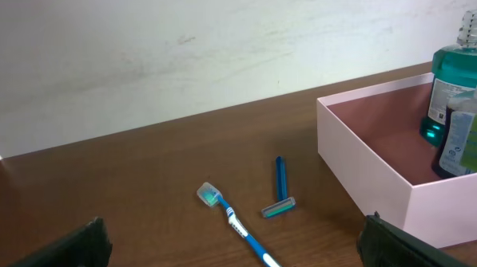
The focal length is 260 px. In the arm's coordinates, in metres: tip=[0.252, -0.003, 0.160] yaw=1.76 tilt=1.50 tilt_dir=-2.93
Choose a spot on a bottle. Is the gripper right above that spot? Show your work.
Bottle: pixel (462, 60)
Spot straight below the gripper: below the image
Gap right in the image ~ 0.253 m
Gap up in the image ~ 0.235 m
Image right, in the arm's axes = (cos(yaw), sin(yaw)) = (cos(1.76), sin(1.76)) = (-0.188, 0.982)
Image up, in the arm's axes = (-sin(yaw), cos(yaw)) = (-0.982, -0.188)
Move = gap right * image right + gap up * image up = 0.253 * (-0.188, 0.982) + 0.235 * (-0.982, -0.188) = (-0.278, 0.204) m
Target = tip + move = (0.252, -0.003) + (-0.278, 0.204) = (-0.026, 0.201) m
Length of the move = sqrt((-0.278)**2 + 0.204**2) = 0.345 m
Lined up (within 0.02 m)? 0.345 >= 0.02, so no
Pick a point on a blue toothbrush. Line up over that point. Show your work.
Blue toothbrush: pixel (209, 194)
Spot straight below the gripper: below the image
Gap right in the image ~ -0.068 m
Gap up in the image ~ 0.202 m
Image right, in the arm's axes = (cos(yaw), sin(yaw)) = (cos(1.76), sin(1.76)) = (-0.188, 0.982)
Image up, in the arm's axes = (-sin(yaw), cos(yaw)) = (-0.982, -0.188)
Move = gap right * image right + gap up * image up = -0.068 * (-0.188, 0.982) + 0.202 * (-0.982, -0.188) = (-0.186, -0.105) m
Target = tip + move = (0.252, -0.003) + (-0.186, -0.105) = (0.066, -0.108) m
Length of the move = sqrt((-0.186)**2 + (-0.105)**2) = 0.214 m
Lined up before moving (within 0.02 m)? 0.214 >= 0.02, so no
